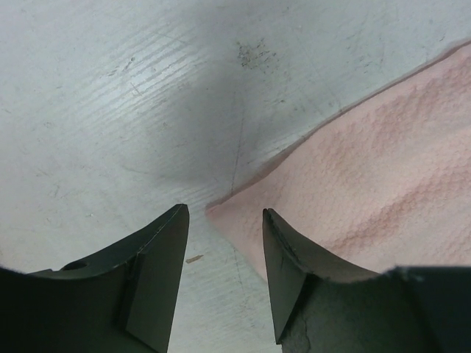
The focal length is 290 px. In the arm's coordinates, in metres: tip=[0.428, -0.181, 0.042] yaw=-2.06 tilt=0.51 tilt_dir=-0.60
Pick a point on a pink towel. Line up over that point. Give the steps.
Pink towel: at (375, 187)
Where the gripper would land: (223, 192)
Error right in the picture ≈ 0.095 m
Error up in the picture ≈ 0.001 m
Picture right, in the arm's axes = (cos(yaw), sin(yaw)) = (cos(-2.06), sin(-2.06)) = (-0.470, -0.883)
Picture up, in the arm's axes = (-sin(yaw), cos(yaw)) = (0.883, -0.470)
Move = error right × picture right + error up × picture up = 0.095 × (-0.470, -0.883) + 0.001 × (0.883, -0.470) = (-0.044, -0.084) m
New position = tip + move = (0.428, -0.181) + (-0.044, -0.084) = (0.384, -0.265) m
Length of the move = √((-0.044)² + (-0.084)²) = 0.095 m
Lined up to begin with (within 0.02 m)? 0.095 ≥ 0.02, so no
